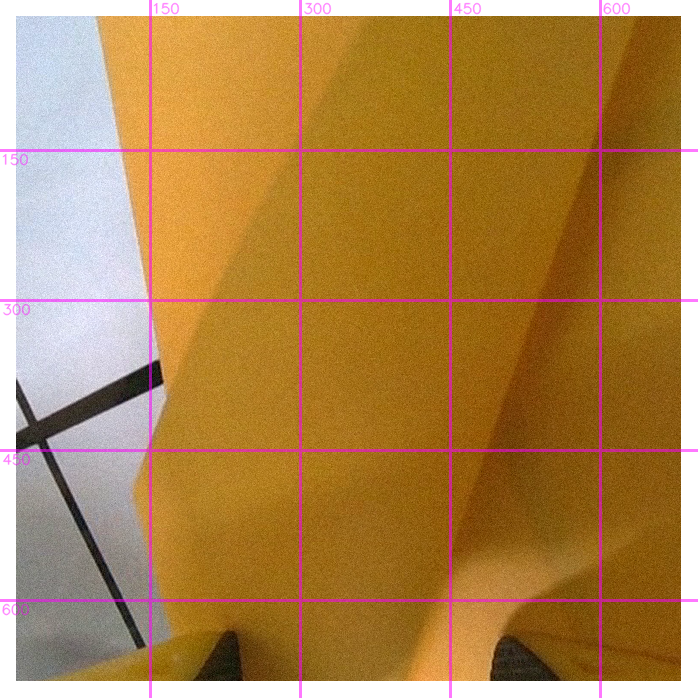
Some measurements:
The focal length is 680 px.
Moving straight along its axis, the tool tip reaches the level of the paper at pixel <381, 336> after 6 mm.
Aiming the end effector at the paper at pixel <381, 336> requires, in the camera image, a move up.
